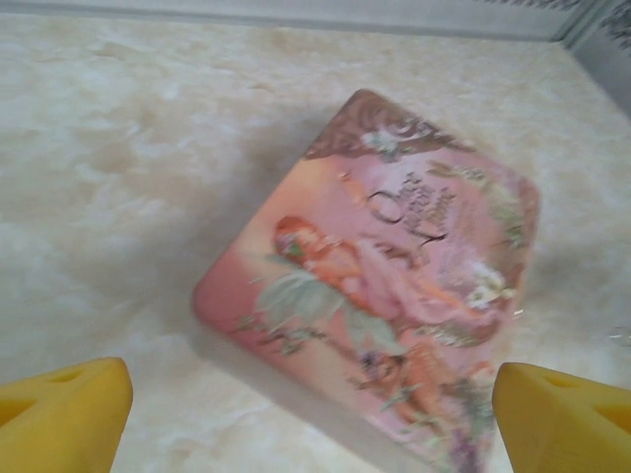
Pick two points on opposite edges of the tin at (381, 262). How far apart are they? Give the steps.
Real span ~ 17.8 cm
Endpoints: (276, 188), (508, 351)
Span in the image = sqrt((508 - 276)**2 + (351 - 188)**2) = 284 px
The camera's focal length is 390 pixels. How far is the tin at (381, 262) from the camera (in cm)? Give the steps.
Distance = focal length * real span / span in the image = 390 * 17.8 / 284 = 24.4 cm
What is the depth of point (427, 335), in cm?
22.8
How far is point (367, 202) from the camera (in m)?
0.269
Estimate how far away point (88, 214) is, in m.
0.302
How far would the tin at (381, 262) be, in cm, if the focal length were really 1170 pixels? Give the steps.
Distance = focal length * real span / span in the image = 1170 * 17.8 / 284 = 73.3 cm
